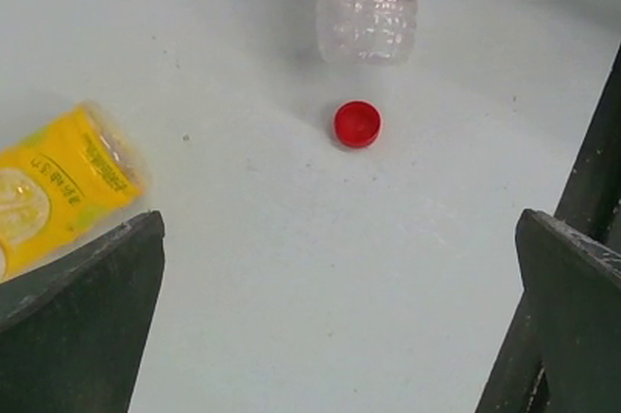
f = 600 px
Prompt: When the yellow bottle is moved to the red cap at (358, 118), does it go right or left in the photo?
Response: right

Prompt: Which vertical direction in the frame gets the red cap at (358, 118) over to the yellow bottle?
Response: down

